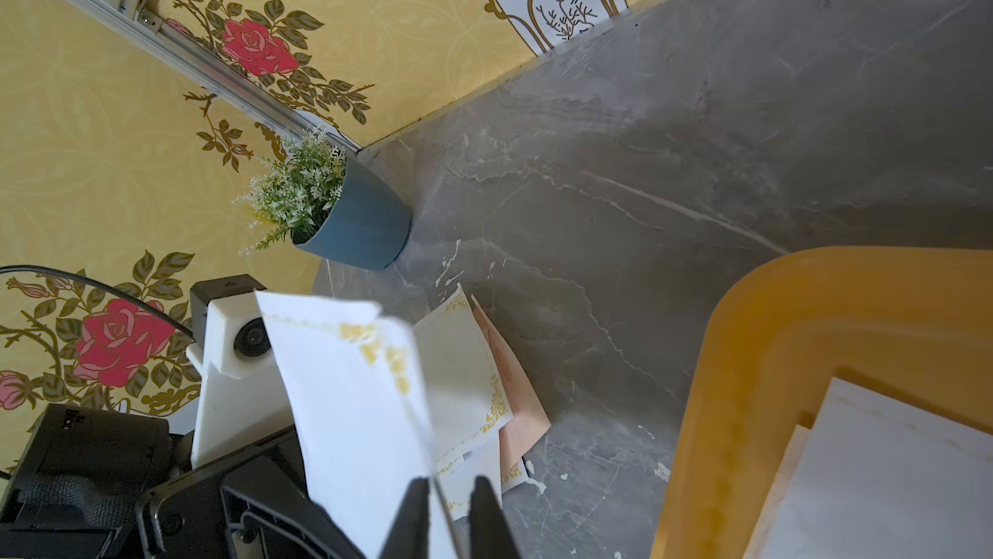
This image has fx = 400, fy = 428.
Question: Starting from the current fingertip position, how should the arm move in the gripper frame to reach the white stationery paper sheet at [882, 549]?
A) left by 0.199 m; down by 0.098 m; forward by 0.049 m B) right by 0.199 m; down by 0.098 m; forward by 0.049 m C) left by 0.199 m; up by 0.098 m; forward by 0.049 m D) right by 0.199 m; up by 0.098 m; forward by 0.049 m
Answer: B)

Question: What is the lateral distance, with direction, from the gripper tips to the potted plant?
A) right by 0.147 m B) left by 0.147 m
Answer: B)

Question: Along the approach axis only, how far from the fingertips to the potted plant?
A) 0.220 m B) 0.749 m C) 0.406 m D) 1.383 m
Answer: C)

